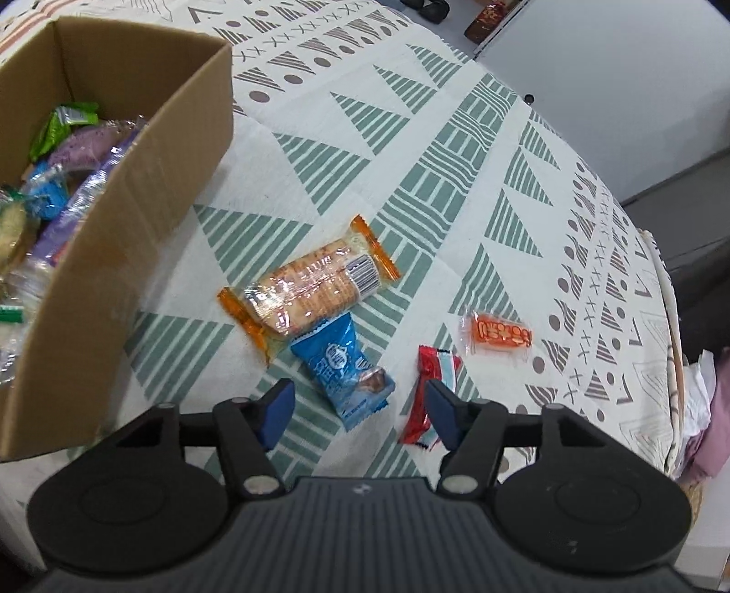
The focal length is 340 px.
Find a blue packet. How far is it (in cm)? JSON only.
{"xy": [358, 387], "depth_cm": 17.1}
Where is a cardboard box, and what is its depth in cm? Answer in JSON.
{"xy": [171, 77], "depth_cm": 13.3}
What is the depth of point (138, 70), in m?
0.128
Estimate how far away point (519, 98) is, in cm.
37.1
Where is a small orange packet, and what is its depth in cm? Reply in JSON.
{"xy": [482, 330], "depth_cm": 23.3}
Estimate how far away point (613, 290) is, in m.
0.334
